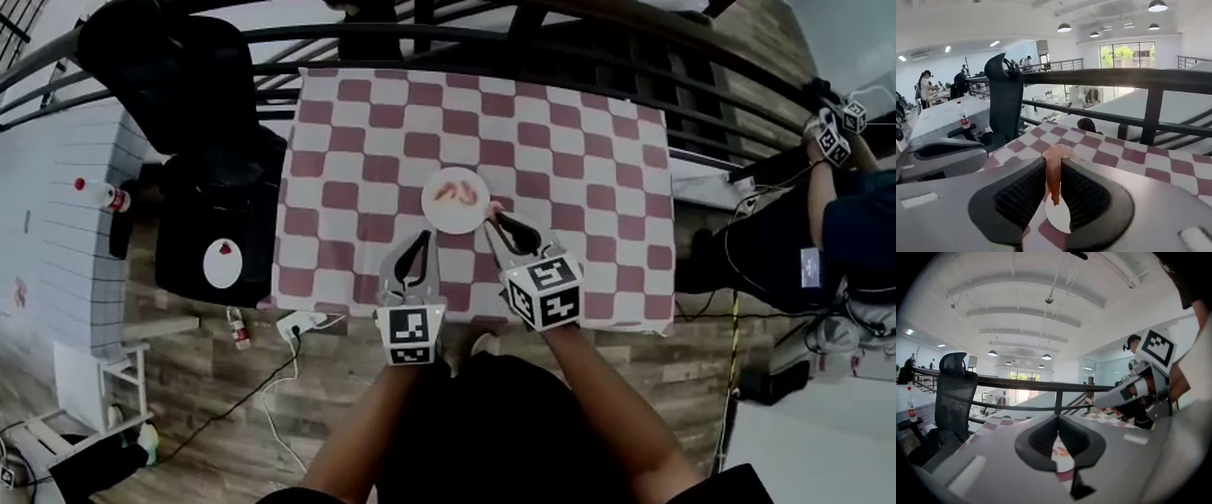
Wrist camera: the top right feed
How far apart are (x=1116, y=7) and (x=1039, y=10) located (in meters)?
3.160

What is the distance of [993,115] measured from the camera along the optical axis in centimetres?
93.2

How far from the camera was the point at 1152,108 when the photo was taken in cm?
42.3

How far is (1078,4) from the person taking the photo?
3.308m

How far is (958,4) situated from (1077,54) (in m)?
5.614

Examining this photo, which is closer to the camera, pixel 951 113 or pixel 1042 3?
pixel 951 113

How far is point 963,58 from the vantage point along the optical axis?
3.786 metres

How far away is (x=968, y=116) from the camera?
95.0cm

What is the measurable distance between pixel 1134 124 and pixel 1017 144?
21.31 inches

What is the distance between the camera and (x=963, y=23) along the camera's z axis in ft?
7.660

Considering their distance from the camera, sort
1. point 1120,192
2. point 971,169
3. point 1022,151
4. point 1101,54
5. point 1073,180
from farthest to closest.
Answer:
point 1101,54 > point 1022,151 > point 971,169 > point 1073,180 > point 1120,192

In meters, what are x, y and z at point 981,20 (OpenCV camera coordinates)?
(-2.298, -3.120, 2.596)

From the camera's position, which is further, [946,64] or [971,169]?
[946,64]

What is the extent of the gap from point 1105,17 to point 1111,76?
5.820 m

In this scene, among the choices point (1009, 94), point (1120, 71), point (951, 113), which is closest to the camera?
point (1120, 71)

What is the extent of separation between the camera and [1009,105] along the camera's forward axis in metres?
0.740

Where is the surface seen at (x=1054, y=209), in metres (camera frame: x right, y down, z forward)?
(0.000, 0.217, 0.308)

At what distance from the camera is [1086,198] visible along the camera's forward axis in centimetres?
8.1

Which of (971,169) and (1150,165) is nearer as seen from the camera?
(971,169)

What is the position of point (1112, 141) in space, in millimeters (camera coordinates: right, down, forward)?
(244, 71, 508)

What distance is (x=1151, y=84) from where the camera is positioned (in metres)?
0.377

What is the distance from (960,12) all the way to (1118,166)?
4731 mm

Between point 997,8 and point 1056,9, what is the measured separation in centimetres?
247.5
